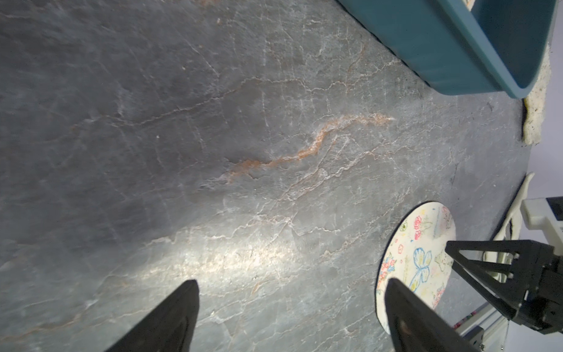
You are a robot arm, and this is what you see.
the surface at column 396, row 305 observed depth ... 8.4 centimetres
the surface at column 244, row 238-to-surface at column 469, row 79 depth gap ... 2.8 centimetres
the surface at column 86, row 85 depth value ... 10.0 centimetres
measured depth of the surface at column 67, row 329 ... 10.9 centimetres
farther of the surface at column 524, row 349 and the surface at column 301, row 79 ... the surface at column 524, row 349
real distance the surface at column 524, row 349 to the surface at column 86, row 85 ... 93.2 centimetres
